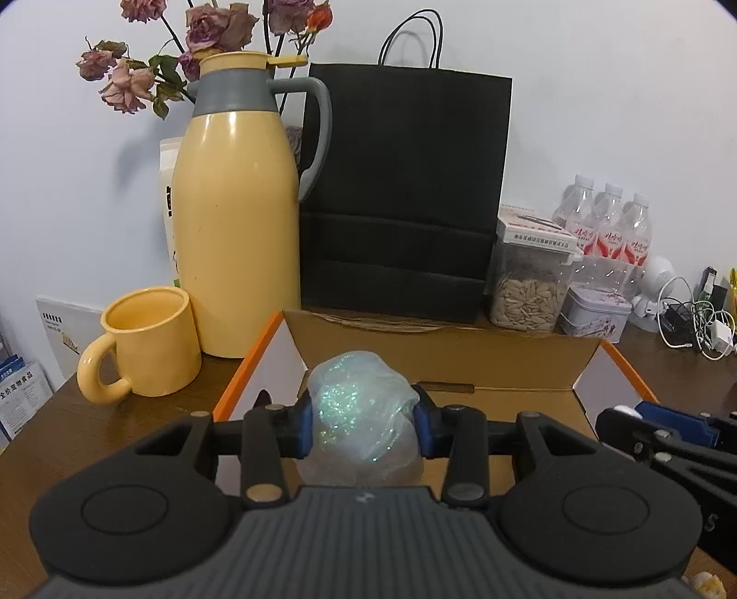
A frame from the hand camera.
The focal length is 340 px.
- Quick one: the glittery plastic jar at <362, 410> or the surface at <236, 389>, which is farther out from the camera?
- the surface at <236, 389>
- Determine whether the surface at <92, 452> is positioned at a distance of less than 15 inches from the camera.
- yes
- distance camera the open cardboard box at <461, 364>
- around 12.6 inches
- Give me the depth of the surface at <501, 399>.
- around 12.5 inches
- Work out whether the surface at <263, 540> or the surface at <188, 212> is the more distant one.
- the surface at <188, 212>
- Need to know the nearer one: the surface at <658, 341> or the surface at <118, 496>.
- the surface at <118, 496>
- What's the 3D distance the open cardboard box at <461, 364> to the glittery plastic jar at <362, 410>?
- around 8.7 inches
